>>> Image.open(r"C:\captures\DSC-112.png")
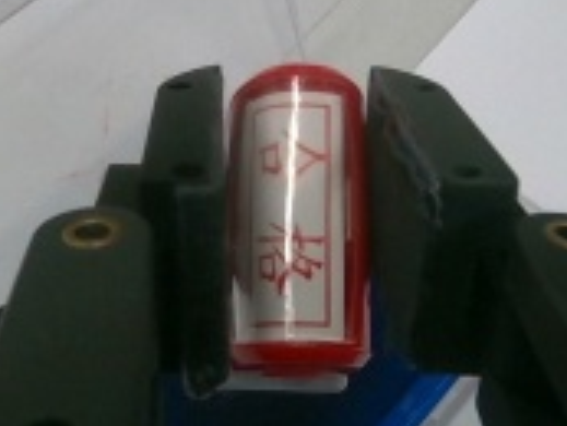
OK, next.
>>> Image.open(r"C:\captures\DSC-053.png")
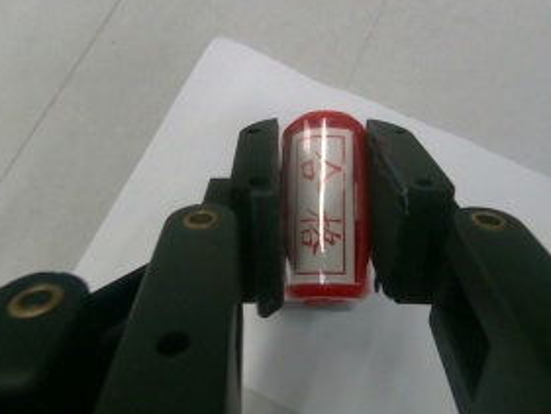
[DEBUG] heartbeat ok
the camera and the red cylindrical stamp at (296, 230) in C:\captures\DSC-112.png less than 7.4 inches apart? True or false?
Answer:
True
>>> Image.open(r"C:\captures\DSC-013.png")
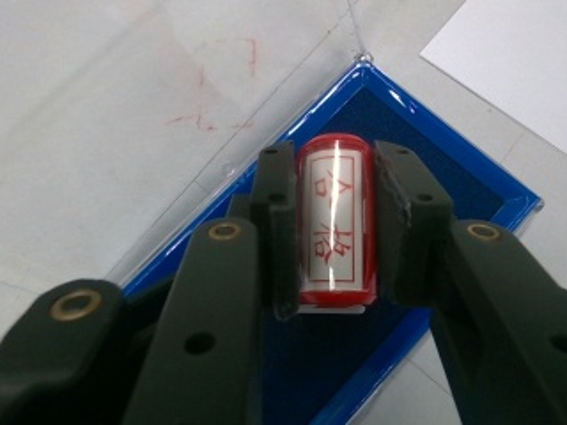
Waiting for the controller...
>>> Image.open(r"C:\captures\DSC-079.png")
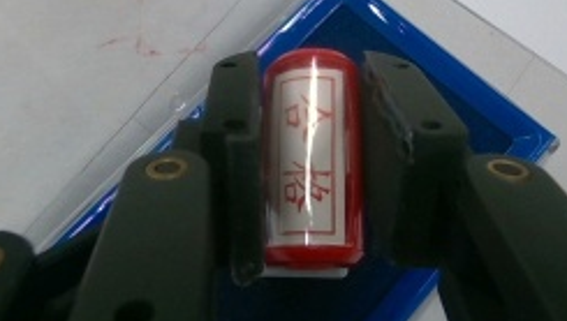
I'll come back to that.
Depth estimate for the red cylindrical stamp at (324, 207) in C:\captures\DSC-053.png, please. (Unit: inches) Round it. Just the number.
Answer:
4
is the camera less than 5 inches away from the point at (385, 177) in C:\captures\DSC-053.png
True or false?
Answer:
True
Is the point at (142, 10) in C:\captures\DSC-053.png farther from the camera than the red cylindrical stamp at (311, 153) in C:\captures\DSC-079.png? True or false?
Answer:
True
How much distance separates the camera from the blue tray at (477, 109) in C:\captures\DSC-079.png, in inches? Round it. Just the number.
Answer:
6
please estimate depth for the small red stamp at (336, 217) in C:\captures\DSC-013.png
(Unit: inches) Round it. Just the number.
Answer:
4
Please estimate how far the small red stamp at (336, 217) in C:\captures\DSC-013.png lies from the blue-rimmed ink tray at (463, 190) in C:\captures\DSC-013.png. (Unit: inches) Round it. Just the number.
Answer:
2
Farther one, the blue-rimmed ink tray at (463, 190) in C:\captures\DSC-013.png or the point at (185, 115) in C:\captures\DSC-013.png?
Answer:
point at (185, 115) in C:\captures\DSC-013.png
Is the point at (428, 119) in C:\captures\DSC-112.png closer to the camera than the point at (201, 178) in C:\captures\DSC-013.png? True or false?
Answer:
True
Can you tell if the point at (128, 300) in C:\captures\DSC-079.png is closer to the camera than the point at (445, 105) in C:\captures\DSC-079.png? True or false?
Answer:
True
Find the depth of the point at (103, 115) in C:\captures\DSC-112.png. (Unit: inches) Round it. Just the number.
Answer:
9
